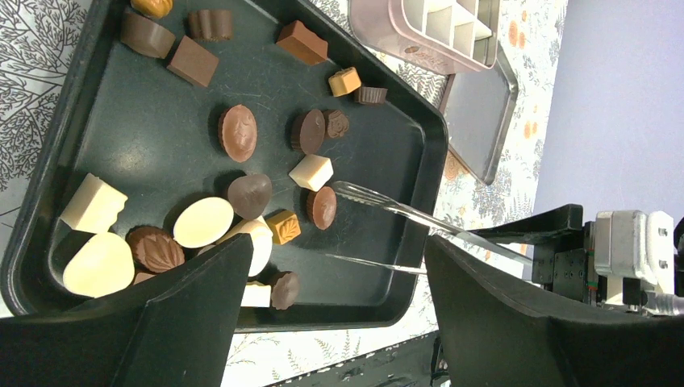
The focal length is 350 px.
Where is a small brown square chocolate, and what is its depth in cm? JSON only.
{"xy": [193, 64], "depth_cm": 20.3}
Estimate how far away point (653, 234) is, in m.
0.20
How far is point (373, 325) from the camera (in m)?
0.35
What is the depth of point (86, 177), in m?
0.18
